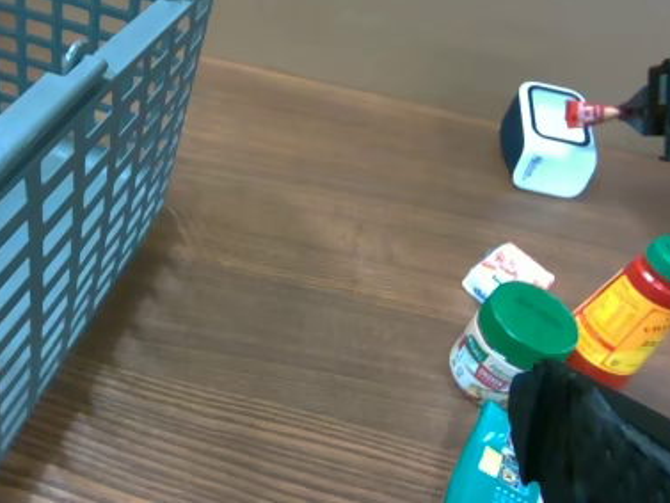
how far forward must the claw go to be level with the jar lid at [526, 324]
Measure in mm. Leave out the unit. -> 260
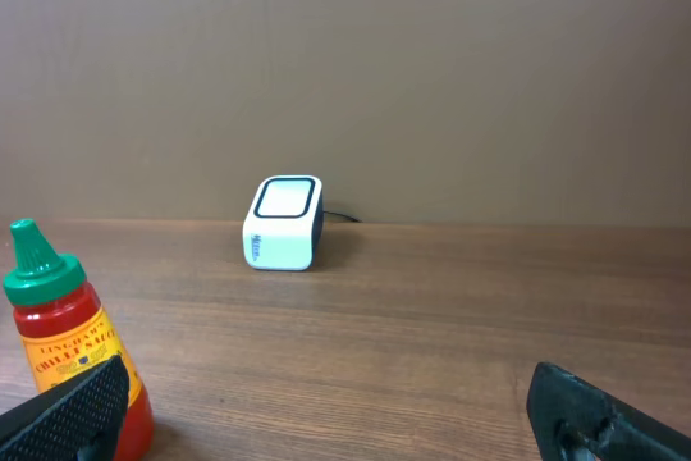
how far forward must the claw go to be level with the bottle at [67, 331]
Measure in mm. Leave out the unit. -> 119
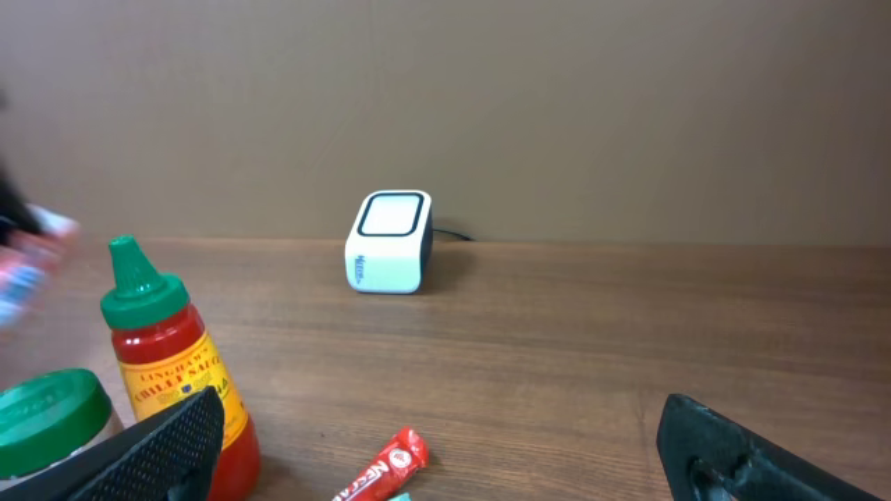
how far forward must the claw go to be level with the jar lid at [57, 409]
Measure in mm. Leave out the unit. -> 126
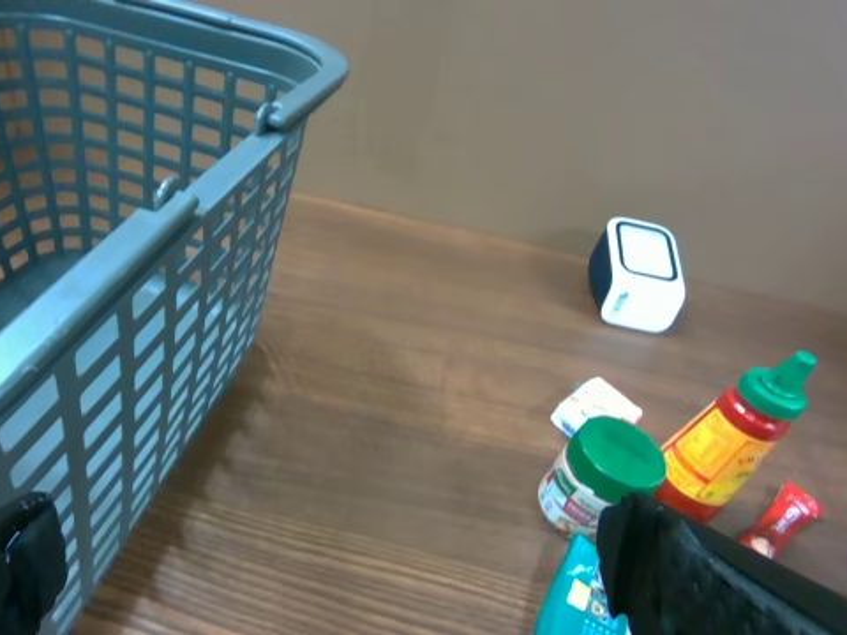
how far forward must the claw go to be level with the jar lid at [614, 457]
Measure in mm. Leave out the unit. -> 260
